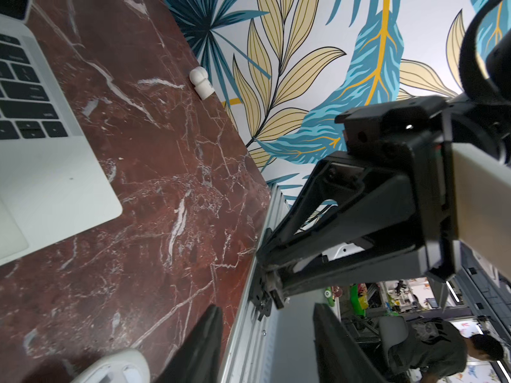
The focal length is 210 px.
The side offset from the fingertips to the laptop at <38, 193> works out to 20.8 centimetres to the left.
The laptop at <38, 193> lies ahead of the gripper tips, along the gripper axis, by 11.1 centimetres.
